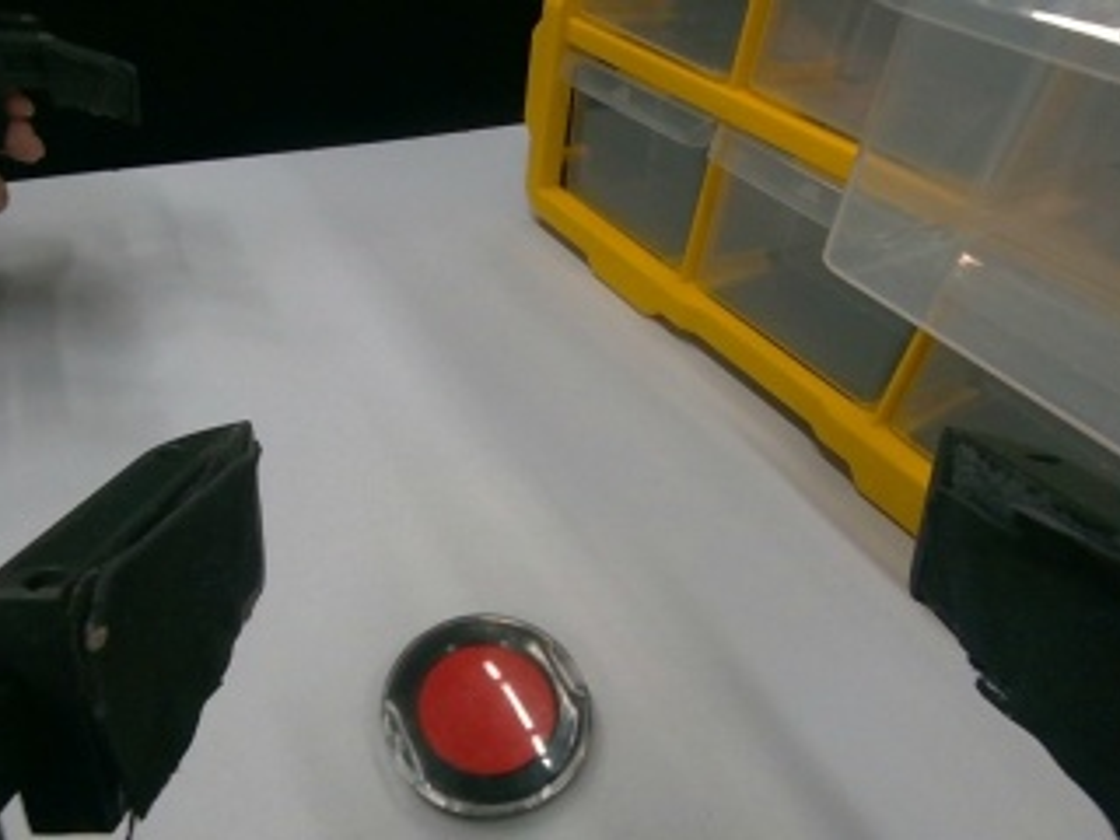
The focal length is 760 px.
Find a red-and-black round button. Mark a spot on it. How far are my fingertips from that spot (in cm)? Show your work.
Where the fingertips would meet: pixel (569, 463), depth ≈ 11.2 cm
Red-and-black round button: pixel (488, 708), depth ≈ 22.2 cm
Ahead = object depth − fingertip depth = 22.2 − 11.2 = 11.0 cm
Right of the fingertips ≈ -1.5 cm
Down from the fingertips ≈ 7.8 cm
Total distance = √(ahead² + right² + down²) = √(11.0² + (-1.5)² + 7.8²) = 13.6 cm
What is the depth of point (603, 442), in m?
0.33
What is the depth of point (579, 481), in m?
0.31
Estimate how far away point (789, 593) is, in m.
0.27
